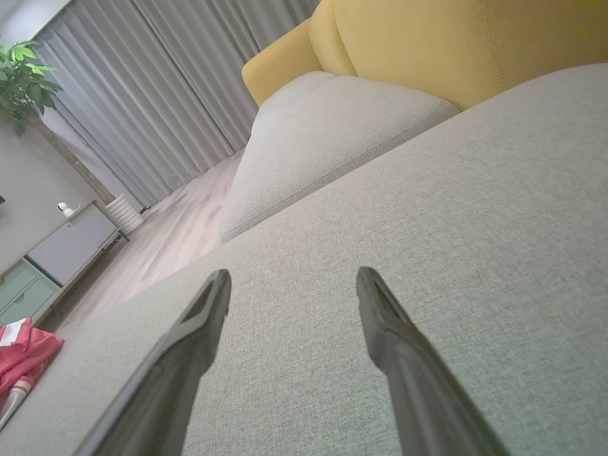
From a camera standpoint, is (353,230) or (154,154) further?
(154,154)

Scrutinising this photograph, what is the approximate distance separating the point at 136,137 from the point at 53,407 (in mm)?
3935

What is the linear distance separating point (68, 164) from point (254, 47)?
7.576ft

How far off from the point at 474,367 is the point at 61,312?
288.3 centimetres

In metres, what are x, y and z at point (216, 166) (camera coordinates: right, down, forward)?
(-1.024, -0.714, 3.680)

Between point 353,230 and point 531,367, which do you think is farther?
point 353,230

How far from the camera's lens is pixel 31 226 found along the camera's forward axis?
247.7 centimetres

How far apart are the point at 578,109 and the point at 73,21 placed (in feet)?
14.105

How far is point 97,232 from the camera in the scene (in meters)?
2.656

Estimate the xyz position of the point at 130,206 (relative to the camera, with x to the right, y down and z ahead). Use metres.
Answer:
(-1.856, -0.228, 3.269)

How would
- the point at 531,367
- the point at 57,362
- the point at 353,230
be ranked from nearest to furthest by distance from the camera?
the point at 531,367 < the point at 353,230 < the point at 57,362

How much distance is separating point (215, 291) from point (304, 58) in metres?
2.841

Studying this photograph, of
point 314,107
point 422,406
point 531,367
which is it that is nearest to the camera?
point 422,406

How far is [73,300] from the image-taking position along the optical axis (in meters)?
2.293

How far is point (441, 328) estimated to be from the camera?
7.19 inches

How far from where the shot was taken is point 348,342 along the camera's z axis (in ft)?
0.670

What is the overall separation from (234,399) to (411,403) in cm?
18.7

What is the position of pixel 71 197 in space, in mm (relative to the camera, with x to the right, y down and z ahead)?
(-2316, -310, 2991)

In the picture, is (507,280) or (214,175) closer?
(507,280)

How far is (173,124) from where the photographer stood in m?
3.629

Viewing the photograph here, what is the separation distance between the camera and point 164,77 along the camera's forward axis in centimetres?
340.7

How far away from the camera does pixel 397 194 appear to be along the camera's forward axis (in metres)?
0.319

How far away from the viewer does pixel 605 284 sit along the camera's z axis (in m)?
0.159
